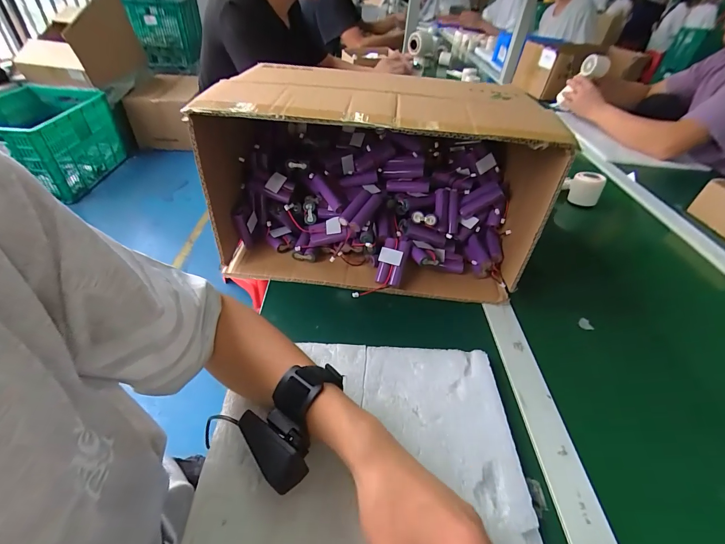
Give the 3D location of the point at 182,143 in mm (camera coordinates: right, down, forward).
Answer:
(-1182, -842, 2226)

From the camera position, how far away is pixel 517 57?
5.075ft

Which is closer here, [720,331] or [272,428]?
[272,428]

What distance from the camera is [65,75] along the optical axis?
195.3 cm

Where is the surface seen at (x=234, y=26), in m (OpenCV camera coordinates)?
(-0.310, -0.592, 0.819)

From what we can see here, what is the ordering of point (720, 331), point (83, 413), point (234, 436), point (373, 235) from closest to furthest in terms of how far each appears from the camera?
point (83, 413), point (234, 436), point (373, 235), point (720, 331)

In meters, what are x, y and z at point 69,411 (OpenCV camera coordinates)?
(-0.168, 0.080, 0.194)

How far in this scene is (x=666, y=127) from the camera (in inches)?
37.30

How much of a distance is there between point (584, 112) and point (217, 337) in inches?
52.06

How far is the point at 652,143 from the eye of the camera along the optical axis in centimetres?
97.6

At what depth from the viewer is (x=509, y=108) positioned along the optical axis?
16.74 inches

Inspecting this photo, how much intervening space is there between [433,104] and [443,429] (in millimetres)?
366

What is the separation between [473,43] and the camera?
2.13 meters

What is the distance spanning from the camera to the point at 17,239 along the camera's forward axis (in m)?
0.17

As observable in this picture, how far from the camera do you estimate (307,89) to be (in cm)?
41.5

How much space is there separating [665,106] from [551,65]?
0.40 meters

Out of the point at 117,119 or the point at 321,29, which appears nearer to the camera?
the point at 321,29

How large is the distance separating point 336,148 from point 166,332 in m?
0.42

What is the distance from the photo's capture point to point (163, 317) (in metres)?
0.24

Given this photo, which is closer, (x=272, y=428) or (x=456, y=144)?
(x=272, y=428)

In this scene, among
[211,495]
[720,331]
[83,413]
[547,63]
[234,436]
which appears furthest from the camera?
[547,63]

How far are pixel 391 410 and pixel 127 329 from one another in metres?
0.24

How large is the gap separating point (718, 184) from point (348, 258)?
74.9cm
